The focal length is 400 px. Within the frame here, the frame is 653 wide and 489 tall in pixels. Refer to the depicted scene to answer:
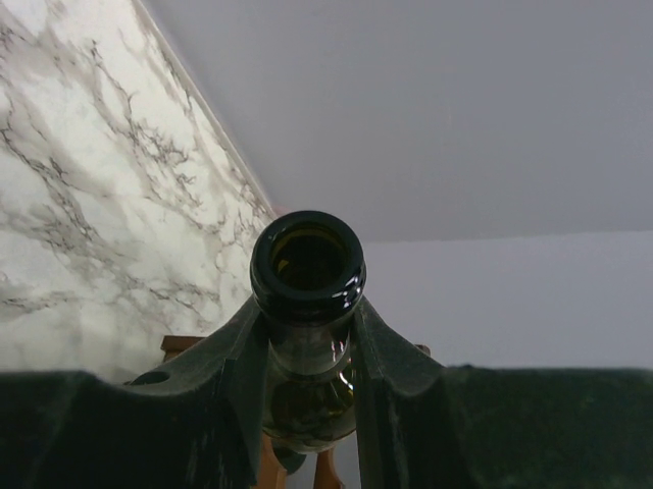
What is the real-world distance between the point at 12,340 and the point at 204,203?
26.1 cm

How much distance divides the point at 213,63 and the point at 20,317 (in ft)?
1.112

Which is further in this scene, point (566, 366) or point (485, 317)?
point (485, 317)

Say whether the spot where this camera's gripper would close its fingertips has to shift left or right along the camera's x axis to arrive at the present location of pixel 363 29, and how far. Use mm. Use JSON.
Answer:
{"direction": "right", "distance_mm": 42}

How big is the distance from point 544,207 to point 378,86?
336mm

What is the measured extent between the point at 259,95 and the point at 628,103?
431 millimetres

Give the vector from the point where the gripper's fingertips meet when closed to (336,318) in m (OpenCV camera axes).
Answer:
(0.008, -0.001, -0.043)

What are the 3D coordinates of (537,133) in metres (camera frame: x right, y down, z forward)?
(0.261, -0.143, 0.500)

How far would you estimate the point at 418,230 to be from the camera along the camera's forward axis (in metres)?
0.710

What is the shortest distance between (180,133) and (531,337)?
558 millimetres

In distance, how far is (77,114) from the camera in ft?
1.081

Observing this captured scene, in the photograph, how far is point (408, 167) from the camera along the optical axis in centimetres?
57.9

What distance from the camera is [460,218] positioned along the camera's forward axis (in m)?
0.664

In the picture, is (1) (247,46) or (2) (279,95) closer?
(1) (247,46)

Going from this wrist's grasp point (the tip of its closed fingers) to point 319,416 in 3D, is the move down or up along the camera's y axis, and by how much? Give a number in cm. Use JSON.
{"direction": "down", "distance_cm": 4.3}

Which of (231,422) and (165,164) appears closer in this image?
(231,422)

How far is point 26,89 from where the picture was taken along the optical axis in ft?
0.953

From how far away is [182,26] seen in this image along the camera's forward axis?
43.6cm

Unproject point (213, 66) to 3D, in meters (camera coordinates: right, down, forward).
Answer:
(-0.139, -0.216, 0.475)

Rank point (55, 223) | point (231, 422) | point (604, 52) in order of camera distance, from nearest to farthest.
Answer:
point (231, 422) < point (55, 223) < point (604, 52)

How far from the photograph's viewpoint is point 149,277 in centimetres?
40.3

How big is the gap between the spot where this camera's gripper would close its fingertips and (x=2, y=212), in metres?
0.255

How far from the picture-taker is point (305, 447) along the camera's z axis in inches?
6.23

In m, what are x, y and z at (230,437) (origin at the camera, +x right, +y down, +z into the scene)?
(-0.017, 0.033, 0.069)

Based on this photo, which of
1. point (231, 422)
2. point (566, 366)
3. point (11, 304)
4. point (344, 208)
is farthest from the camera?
point (344, 208)

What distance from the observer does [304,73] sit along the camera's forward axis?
1.539 ft

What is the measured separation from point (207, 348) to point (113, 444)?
0.052m
